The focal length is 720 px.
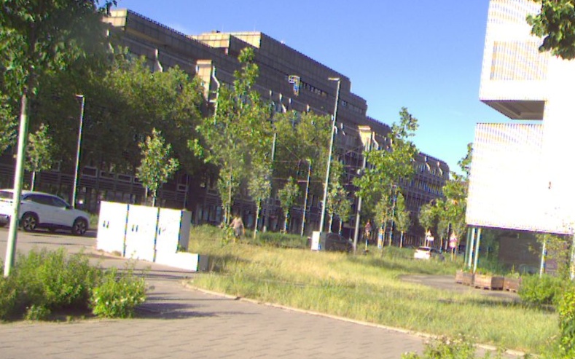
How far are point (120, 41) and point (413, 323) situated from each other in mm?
5473

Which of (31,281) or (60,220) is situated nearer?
(31,281)

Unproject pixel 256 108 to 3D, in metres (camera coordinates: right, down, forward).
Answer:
(-1.03, -2.47, 27.20)

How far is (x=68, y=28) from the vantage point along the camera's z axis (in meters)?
9.65

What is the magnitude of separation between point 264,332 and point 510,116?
3203cm

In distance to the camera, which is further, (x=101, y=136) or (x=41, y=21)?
(x=101, y=136)

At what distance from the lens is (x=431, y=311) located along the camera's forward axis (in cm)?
1169

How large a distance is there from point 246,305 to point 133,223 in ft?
31.8

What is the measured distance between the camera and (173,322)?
901 centimetres

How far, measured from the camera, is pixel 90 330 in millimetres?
8102

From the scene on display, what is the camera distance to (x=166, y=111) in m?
78.3

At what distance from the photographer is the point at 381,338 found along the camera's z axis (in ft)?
30.1

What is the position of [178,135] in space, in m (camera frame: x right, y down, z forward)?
(-11.49, -4.46, 81.80)

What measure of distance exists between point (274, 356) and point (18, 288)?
10.1 feet

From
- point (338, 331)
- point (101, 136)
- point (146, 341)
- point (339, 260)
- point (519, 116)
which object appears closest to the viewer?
point (146, 341)

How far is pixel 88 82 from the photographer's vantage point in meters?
9.74

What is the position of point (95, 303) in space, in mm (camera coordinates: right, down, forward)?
(-2190, 1407, 8733)

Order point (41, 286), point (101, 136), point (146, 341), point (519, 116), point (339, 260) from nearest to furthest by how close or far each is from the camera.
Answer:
1. point (146, 341)
2. point (41, 286)
3. point (339, 260)
4. point (519, 116)
5. point (101, 136)

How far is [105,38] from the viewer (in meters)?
9.78

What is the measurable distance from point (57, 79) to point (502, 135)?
27.8 meters

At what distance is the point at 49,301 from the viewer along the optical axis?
8.66 meters

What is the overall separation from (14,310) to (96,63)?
3.14 m

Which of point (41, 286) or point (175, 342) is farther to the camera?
point (41, 286)
